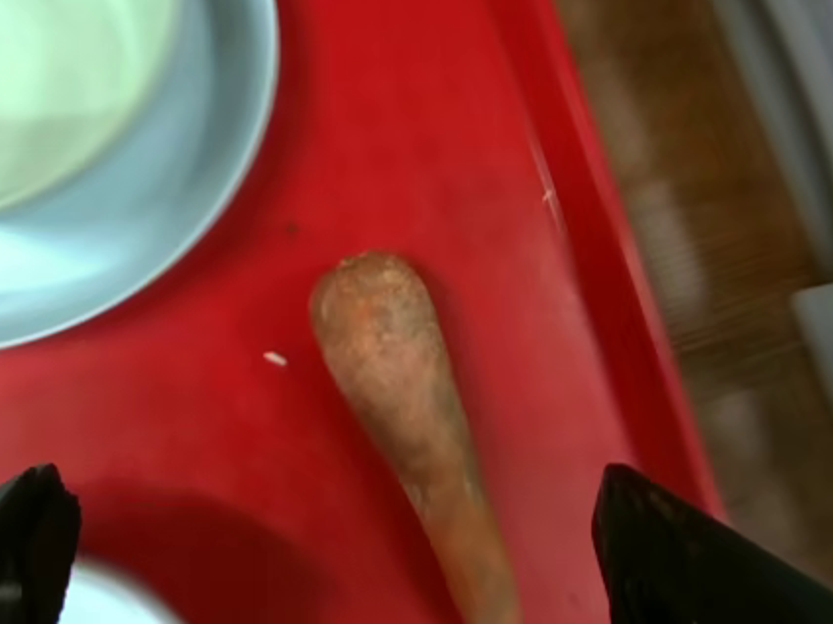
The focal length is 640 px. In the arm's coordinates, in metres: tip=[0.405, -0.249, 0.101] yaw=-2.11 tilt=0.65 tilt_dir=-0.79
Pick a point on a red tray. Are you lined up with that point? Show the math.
Red tray: at (246, 507)
Going straight down, the gripper lands at: (268, 438)
Error right in the image: about -0.006 m
Error up in the image: about -0.020 m
Image right, in the arm's axes = (cos(yaw), sin(yaw)) = (cos(-2.11), sin(-2.11)) = (-0.513, -0.858)
Image up, in the arm's axes = (-sin(yaw), cos(yaw)) = (0.858, -0.513)
Move = error right * image right + error up * image up = -0.006 * (-0.513, -0.858) + (-0.020) * (0.858, -0.513) = (-0.014, 0.015) m
Target = tip + move = (0.405, -0.249) + (-0.014, 0.015) = (0.391, -0.234) m
Distance to move = sqrt((-0.014)^2 + 0.015^2) = 0.021 m
Lined up (within 0.02 m)? 0.021 >= 0.02, so no
